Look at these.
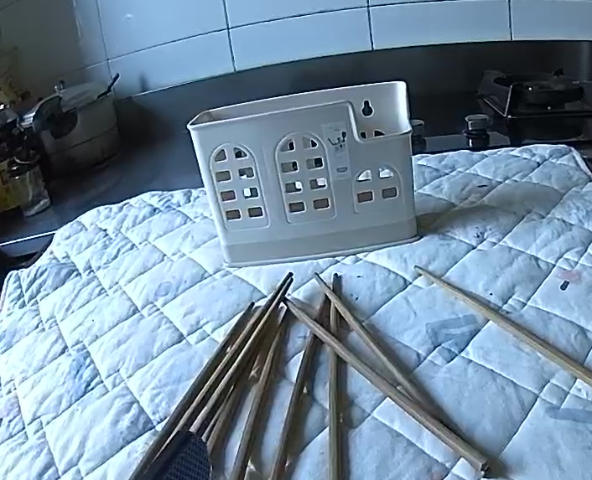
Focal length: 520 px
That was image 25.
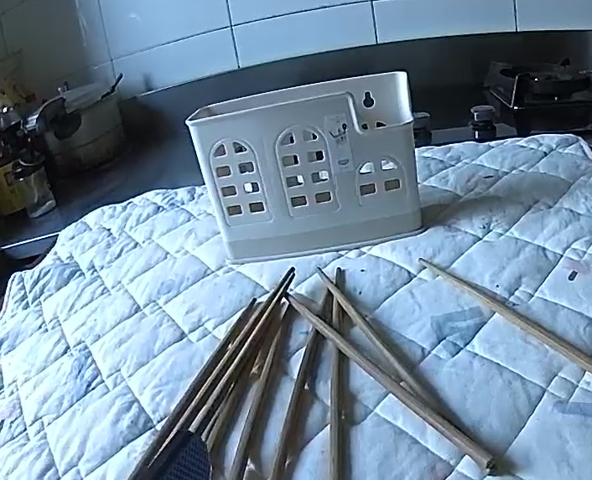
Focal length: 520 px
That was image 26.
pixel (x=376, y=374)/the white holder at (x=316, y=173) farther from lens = white holder at (x=316, y=173)
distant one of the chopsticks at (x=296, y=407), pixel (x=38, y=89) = pixel (x=38, y=89)
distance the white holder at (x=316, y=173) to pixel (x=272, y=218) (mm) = 60
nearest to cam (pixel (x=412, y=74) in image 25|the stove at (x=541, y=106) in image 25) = stove at (x=541, y=106) in image 25
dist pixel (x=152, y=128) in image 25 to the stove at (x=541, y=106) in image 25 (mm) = 901
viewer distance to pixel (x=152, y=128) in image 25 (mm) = 1253
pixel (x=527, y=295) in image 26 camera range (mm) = 348
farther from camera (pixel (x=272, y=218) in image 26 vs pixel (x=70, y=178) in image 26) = pixel (x=70, y=178) in image 26
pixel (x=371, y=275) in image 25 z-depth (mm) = 435
